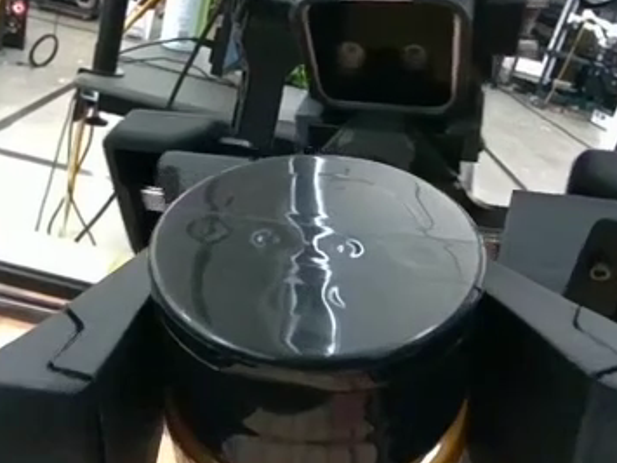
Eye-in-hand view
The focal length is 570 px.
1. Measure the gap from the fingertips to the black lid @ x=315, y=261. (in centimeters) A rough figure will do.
4
